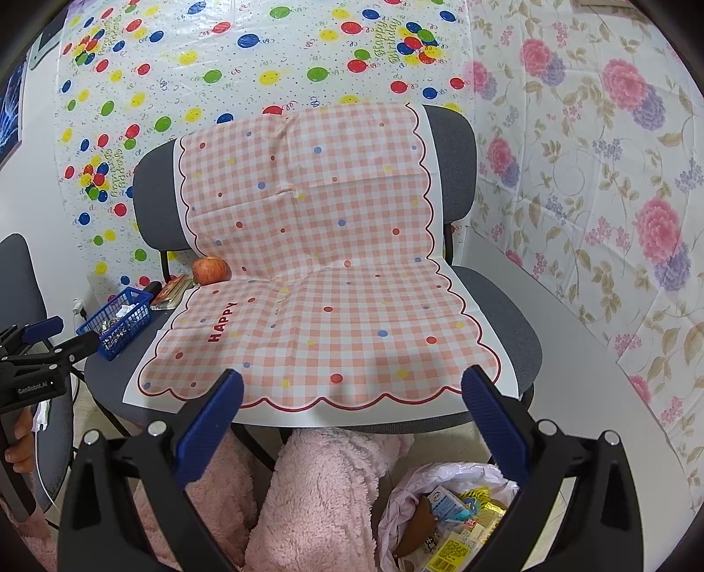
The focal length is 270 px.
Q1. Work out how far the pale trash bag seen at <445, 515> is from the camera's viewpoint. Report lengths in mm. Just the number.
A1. 360

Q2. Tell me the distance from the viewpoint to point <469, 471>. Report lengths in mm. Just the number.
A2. 365

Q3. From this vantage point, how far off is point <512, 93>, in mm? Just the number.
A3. 460

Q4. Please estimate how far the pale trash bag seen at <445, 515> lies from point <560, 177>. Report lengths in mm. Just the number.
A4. 738

